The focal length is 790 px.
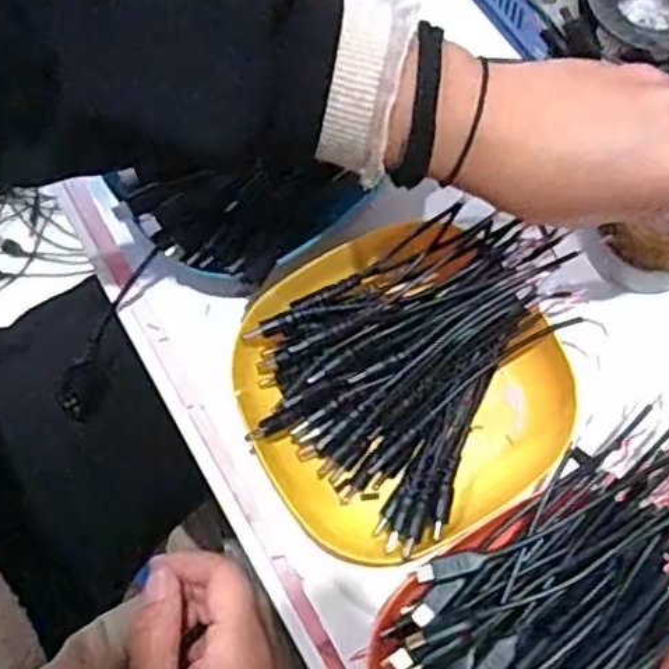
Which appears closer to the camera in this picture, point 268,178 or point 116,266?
point 268,178

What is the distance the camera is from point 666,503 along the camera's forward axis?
0.31 metres

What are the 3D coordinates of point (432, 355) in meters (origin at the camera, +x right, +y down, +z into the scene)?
(0.045, 0.009, 0.358)

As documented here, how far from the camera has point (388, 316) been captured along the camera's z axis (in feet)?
1.19

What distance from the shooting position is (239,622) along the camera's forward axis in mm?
365

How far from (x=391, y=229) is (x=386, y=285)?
2.7cm

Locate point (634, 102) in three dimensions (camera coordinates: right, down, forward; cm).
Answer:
(11.3, -8.7, 28.3)

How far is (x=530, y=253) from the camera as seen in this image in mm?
350

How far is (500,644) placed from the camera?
310mm

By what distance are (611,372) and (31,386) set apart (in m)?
0.33

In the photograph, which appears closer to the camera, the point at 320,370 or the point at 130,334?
the point at 320,370

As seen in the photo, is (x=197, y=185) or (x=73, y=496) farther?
(x=73, y=496)

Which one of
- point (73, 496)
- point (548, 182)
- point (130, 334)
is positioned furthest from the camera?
point (73, 496)

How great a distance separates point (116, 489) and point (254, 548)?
164 millimetres

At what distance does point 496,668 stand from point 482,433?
103 mm

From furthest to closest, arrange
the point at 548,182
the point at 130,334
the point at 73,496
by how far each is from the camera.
1. the point at 73,496
2. the point at 130,334
3. the point at 548,182

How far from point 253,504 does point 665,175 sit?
23.0 centimetres

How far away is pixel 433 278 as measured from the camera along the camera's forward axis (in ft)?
1.19

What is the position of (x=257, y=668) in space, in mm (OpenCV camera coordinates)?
(-33, 147, 360)

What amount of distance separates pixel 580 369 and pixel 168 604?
0.23 m

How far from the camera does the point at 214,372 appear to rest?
1.290ft

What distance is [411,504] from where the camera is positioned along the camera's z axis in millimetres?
339

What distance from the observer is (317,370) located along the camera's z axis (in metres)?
0.36
